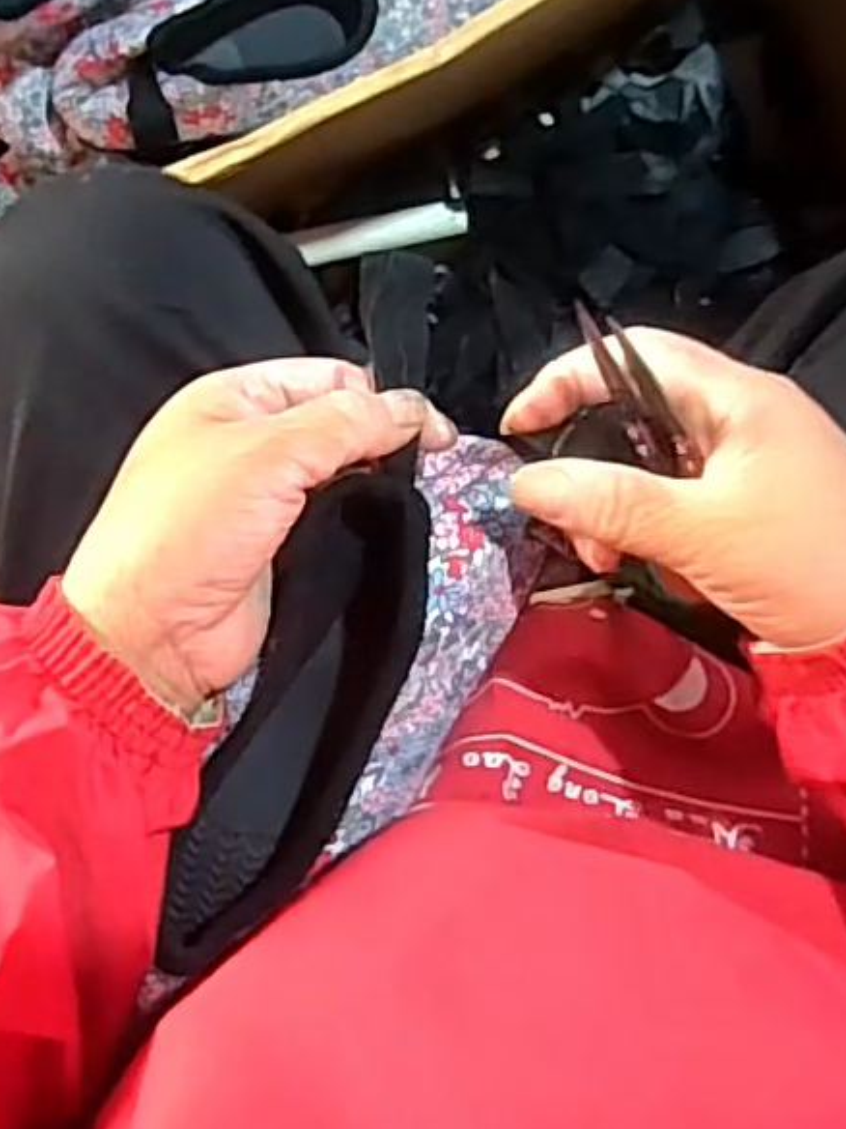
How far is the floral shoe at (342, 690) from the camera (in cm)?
36.9
